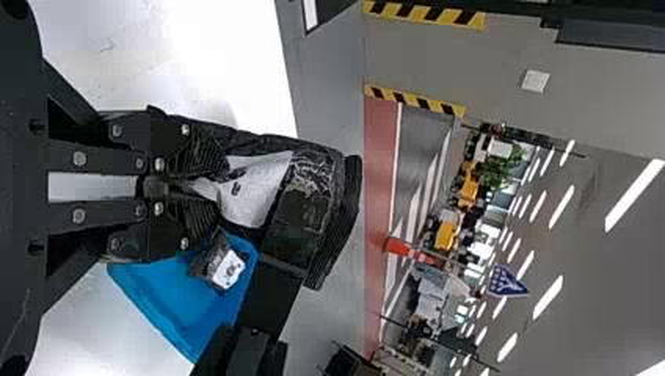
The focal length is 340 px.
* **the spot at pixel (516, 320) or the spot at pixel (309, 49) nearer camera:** The spot at pixel (309, 49)
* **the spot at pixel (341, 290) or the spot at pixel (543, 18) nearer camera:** The spot at pixel (543, 18)
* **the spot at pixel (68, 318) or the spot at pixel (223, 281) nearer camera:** The spot at pixel (68, 318)
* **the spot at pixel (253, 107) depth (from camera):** 1.8 feet
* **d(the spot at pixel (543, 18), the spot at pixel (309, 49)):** 3.8 feet
